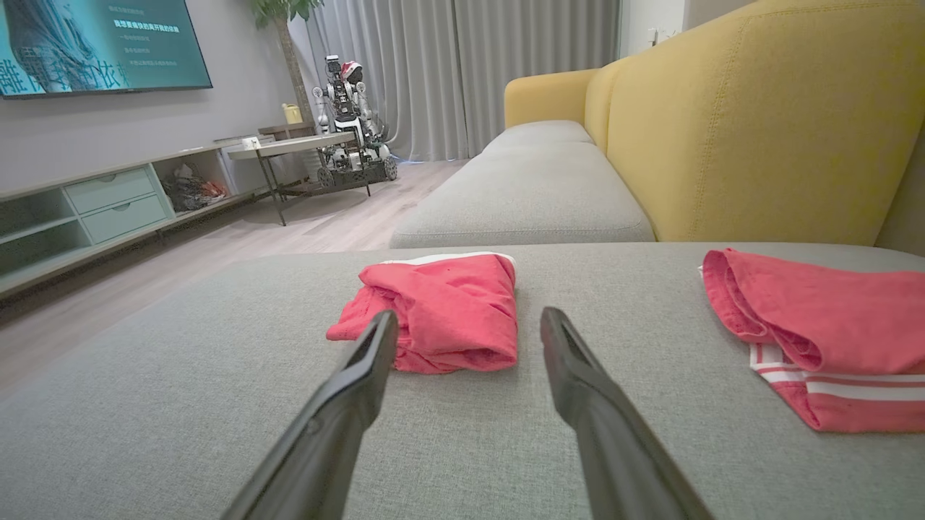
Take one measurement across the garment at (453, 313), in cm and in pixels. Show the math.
Actual size ≈ 16.0 cm
Opposite edges: (339, 319), (516, 310)
Size in pixels = √((516 - 339)² + (319 - 310)²) = 177 px
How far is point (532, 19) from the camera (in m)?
3.236
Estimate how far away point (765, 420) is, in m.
0.223
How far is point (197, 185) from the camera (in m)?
2.401
